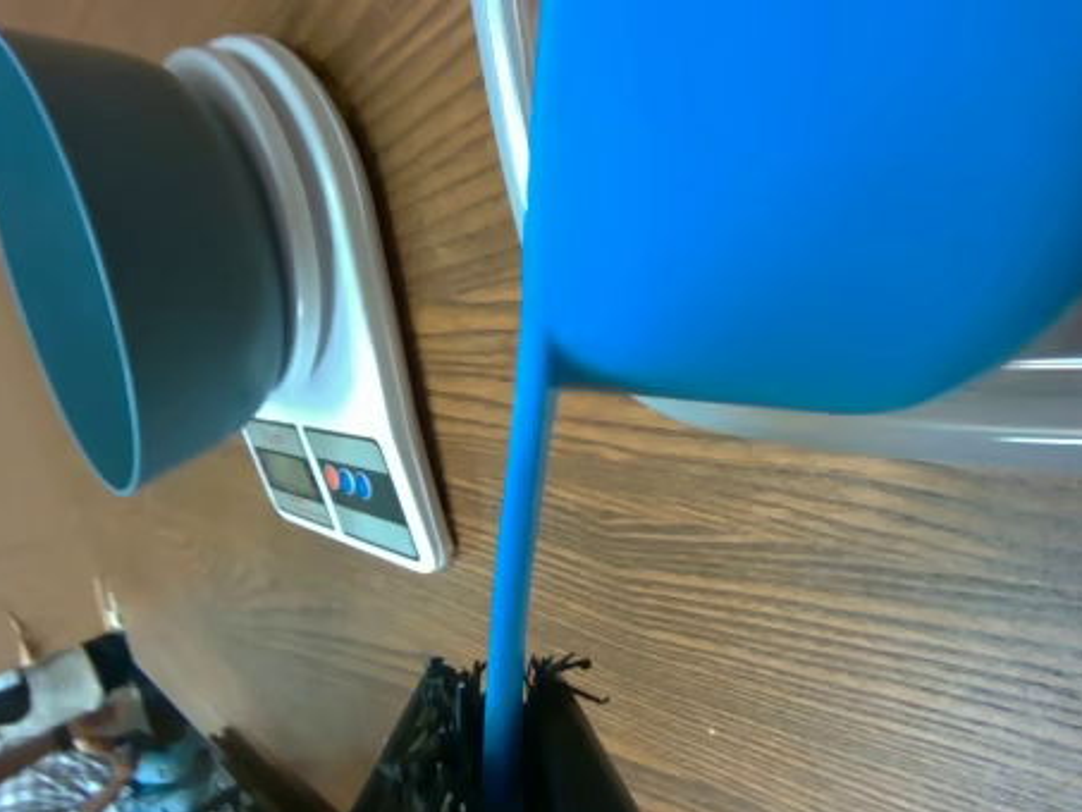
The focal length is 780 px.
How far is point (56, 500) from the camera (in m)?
0.995
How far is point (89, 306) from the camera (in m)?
0.357
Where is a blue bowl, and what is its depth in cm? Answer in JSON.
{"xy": [123, 189], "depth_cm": 22.3}
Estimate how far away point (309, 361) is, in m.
0.300
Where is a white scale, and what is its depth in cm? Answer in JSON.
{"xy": [335, 433], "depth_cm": 32.8}
